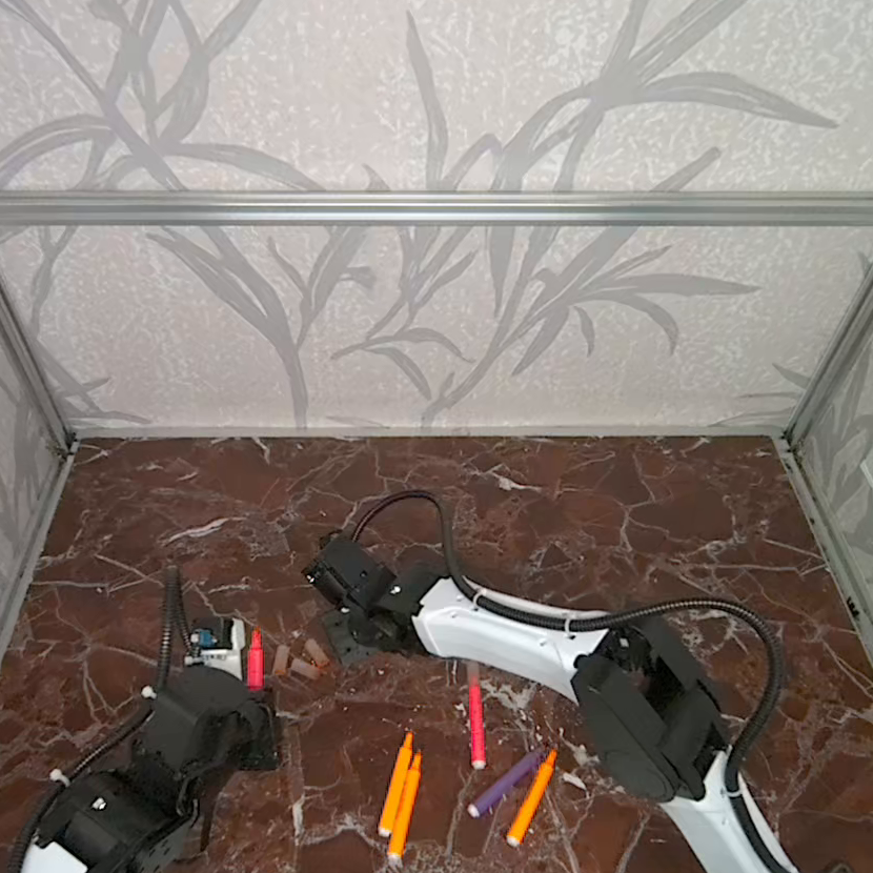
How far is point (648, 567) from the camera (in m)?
1.077
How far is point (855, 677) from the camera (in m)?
0.973
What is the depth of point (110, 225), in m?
1.001
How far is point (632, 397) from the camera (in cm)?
123.6
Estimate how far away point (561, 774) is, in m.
0.888
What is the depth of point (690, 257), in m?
1.052
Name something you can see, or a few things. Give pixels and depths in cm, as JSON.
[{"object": "orange pen", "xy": [524, 817], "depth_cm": 85.1}]
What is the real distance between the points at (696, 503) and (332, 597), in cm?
64.2
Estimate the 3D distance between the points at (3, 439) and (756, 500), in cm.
111.6
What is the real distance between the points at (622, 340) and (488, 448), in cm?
25.8
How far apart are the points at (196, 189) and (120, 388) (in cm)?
36.9
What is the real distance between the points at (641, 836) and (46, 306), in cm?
102.6
